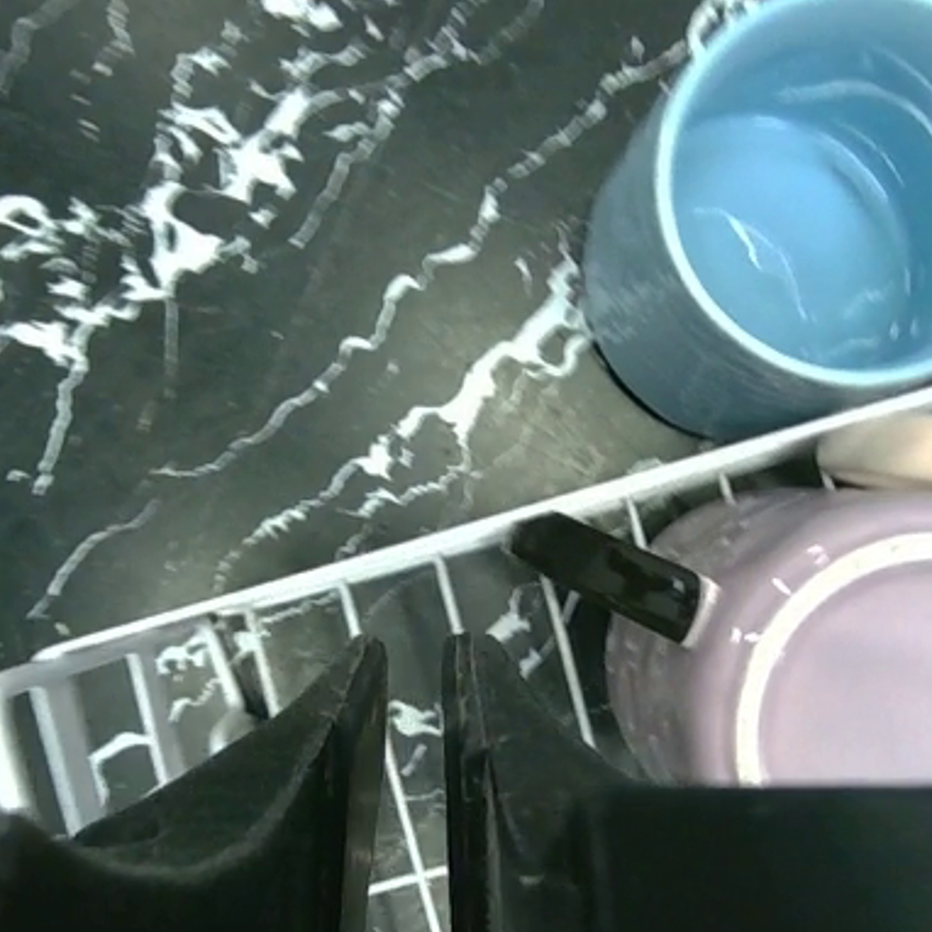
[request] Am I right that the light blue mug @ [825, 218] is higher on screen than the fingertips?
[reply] yep
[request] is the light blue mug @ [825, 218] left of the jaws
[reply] nope
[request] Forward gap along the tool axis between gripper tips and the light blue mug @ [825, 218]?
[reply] 6.8 inches
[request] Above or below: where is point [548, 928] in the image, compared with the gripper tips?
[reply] below
